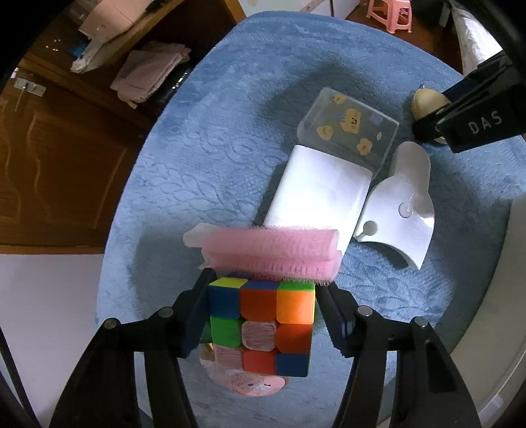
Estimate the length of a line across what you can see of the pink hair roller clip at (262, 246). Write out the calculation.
True span ≈ 2.7 cm
Opposite edges: (261, 278), (263, 227)
Span in the image = √((263 - 261)² + (278 - 227)²) = 51 px
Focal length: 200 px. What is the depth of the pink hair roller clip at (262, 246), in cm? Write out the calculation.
Depth = focal length · true span / span in the image = 200 · 2.7 / 51 = 10.6 cm
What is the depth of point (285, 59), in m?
0.152
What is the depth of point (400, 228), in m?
0.105
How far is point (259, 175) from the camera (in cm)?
15.1
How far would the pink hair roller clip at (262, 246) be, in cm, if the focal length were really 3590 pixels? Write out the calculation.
Depth = focal length · true span / span in the image = 3590 · 2.7 / 51 = 190.1 cm
